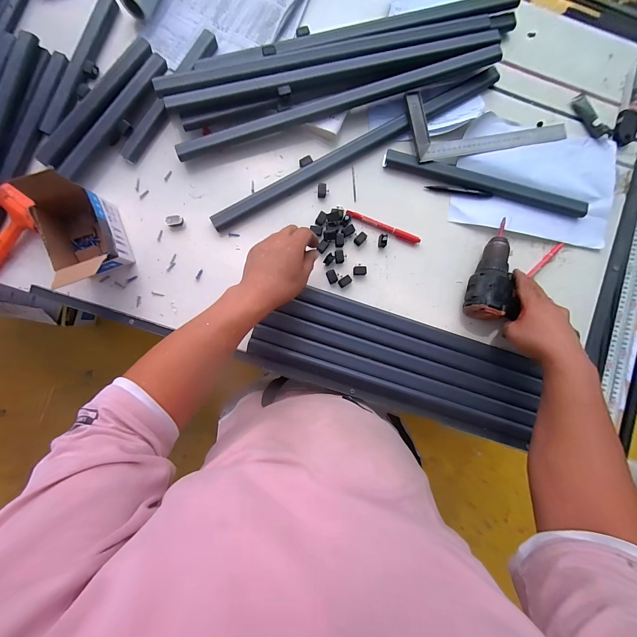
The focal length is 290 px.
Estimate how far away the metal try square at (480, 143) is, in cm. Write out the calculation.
Edges: (414, 150), (563, 124)
True size ≈ 27.2 cm
Size in pixels = sqrt((563 - 414)^2 + (150 - 124)^2) = 151 px
Distance from the camera = focal length * true size / size in pixels = 290 * 27.2 / 151 = 52.2 cm
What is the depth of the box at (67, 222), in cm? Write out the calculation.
Edges: (0, 257), (134, 257)
True size ≈ 21.0 cm
Size in pixels = 134 - 0 = 134 px
Distance from the camera = focal length * true size / size in pixels = 290 * 21.0 / 134 = 45.4 cm
